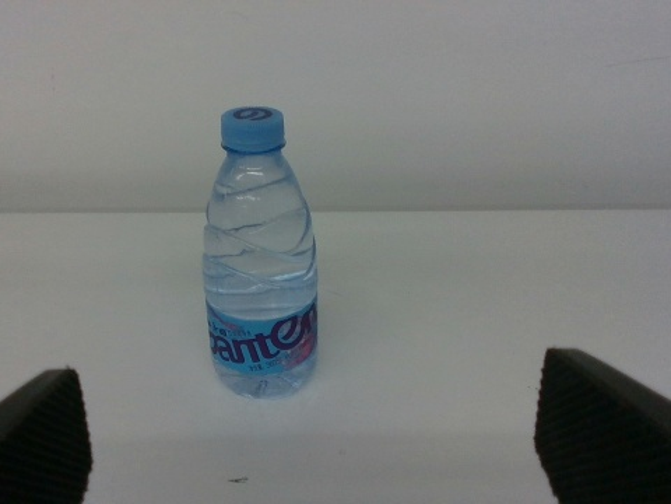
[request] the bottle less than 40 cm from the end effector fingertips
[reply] yes
